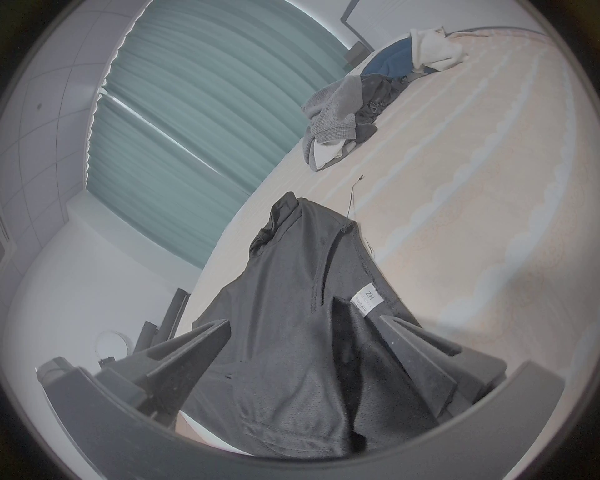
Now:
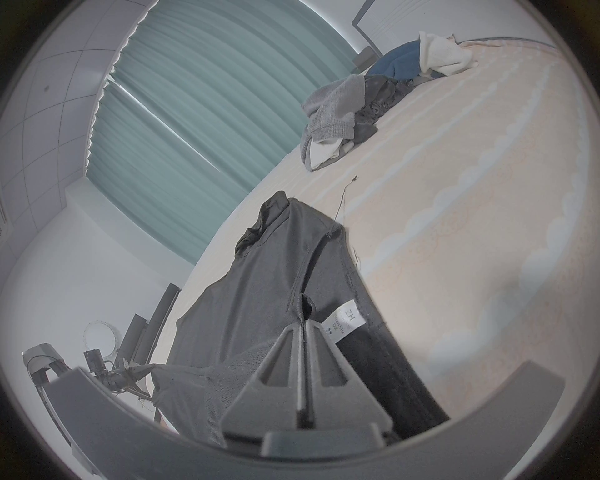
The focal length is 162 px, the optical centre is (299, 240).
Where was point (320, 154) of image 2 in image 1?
[324, 154]
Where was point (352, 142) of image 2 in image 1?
[353, 141]
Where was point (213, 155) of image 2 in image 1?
[213, 159]
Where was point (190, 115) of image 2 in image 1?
[186, 121]
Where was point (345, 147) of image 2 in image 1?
[347, 146]
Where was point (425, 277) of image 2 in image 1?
[429, 259]
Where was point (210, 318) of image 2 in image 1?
[230, 317]
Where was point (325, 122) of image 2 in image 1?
[328, 124]
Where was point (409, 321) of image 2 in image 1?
[419, 295]
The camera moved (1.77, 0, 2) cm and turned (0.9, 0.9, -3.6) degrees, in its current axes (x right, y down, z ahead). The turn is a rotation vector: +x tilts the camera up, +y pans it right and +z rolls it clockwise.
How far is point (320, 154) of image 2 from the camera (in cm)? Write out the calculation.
Same point in image 1: (324, 154)
Lens distortion: too large to triangulate
Estimated depth ≈ 30.4 cm
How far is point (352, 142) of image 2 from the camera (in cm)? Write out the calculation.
Same point in image 1: (353, 141)
Lens distortion: too large to triangulate
Estimated depth ≈ 26.9 cm
